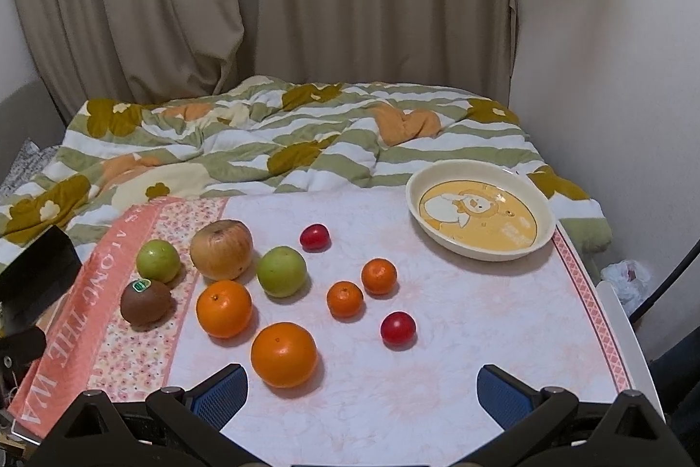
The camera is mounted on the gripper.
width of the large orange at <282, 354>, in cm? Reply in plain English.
The width across the large orange at <282, 354> works out to 5.7 cm.
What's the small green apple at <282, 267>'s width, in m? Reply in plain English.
A gripper closing on the small green apple at <282, 267> needs an opening of about 0.051 m.
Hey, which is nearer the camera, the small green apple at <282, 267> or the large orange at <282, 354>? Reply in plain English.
Between the small green apple at <282, 267> and the large orange at <282, 354>, the one that comes first in depth is the large orange.
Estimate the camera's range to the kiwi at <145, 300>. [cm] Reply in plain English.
The distance from the camera to the kiwi at <145, 300> is 34.2 cm.
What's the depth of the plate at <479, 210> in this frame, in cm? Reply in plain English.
The plate at <479, 210> lies at roughly 46.8 cm from the camera.
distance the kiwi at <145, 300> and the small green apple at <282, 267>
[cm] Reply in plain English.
The distance from the kiwi at <145, 300> to the small green apple at <282, 267> is 15.8 cm.
